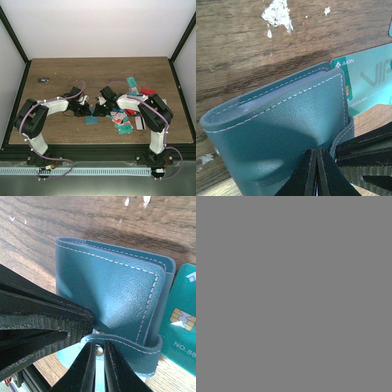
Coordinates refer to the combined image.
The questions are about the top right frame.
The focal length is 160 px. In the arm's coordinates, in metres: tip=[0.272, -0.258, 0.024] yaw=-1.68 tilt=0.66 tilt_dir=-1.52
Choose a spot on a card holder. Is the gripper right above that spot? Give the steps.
Card holder: pixel (285, 118)
Spot straight below the gripper: (300, 143)
Offset right in the picture ≈ -0.017 m
Offset up in the picture ≈ 0.030 m
Picture right, in the arm's axes = (cos(yaw), sin(yaw)) = (cos(-1.68), sin(-1.68)) = (-0.109, -0.994)
Picture up, in the arm's axes = (-sin(yaw), cos(yaw)) = (0.994, -0.109)
Move = offset right × picture right + offset up × picture up = -0.017 × (-0.109, -0.994) + 0.030 × (0.994, -0.109) = (0.032, 0.014) m
New position = tip + move = (0.272, -0.258) + (0.032, 0.014) = (0.304, -0.244) m
Distance to move = √(0.032² + 0.014²) = 0.035 m
Lined up (within 0.02 m)? 0.035 ≥ 0.02, so no
